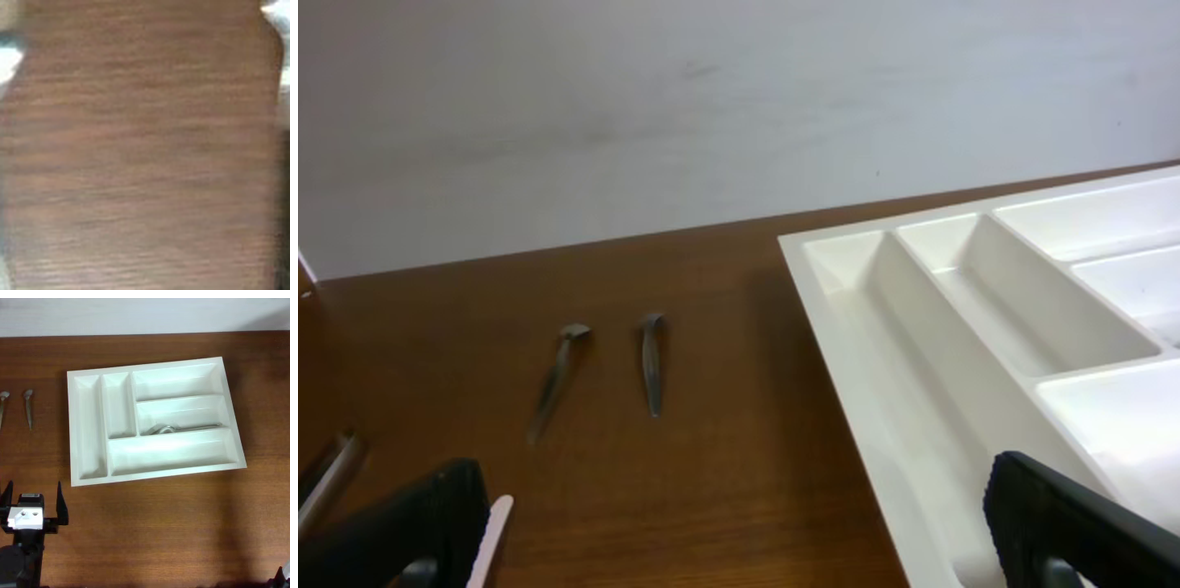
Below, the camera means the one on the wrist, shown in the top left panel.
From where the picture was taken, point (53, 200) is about 16.9 cm away.
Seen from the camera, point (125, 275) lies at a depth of 18.0 cm.
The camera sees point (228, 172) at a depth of 18.5 cm.
